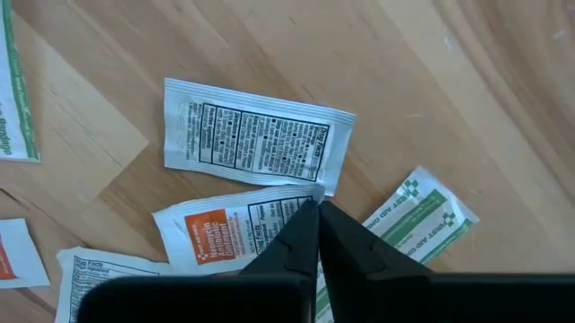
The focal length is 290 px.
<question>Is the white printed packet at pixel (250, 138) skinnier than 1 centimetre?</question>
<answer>no</answer>
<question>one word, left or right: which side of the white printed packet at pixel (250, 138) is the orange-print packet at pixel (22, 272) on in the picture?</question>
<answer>left</answer>
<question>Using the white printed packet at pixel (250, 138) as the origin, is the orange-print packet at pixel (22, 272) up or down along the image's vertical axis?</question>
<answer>down</answer>
